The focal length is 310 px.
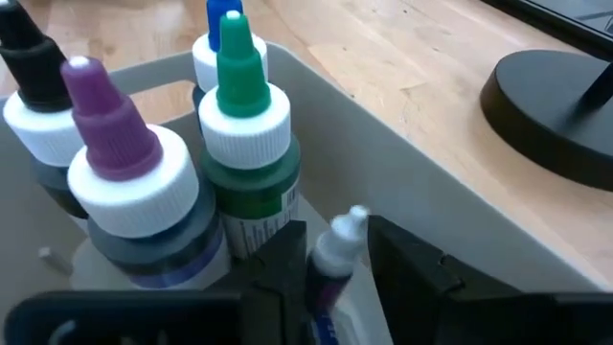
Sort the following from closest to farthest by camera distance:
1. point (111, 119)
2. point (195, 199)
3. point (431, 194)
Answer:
point (111, 119) → point (195, 199) → point (431, 194)

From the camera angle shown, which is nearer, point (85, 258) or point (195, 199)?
point (195, 199)

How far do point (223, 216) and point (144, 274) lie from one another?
0.032 meters

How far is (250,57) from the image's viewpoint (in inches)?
3.14

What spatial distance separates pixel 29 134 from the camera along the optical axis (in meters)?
0.078

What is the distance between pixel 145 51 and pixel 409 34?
285 mm

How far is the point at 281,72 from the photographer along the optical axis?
161 mm

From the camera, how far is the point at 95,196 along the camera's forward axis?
72mm

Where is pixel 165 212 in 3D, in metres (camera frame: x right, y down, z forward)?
(-0.037, 0.010, 0.080)

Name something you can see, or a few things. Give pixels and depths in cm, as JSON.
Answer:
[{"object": "purple-tipped bottle", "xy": [124, 182], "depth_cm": 7.5}, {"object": "small bottle", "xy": [337, 251], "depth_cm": 10.3}, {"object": "green-tipped bottle", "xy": [244, 144], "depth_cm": 8.7}]

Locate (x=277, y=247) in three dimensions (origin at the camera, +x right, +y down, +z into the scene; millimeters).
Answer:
(-8, 19, 79)

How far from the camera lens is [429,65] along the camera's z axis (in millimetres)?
312

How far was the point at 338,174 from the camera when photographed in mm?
159

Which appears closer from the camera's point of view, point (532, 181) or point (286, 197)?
point (286, 197)

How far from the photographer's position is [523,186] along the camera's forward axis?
211 millimetres

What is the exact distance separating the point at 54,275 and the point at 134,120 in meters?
0.125

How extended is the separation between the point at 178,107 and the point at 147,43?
11.6 centimetres

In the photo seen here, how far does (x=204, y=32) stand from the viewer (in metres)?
0.330
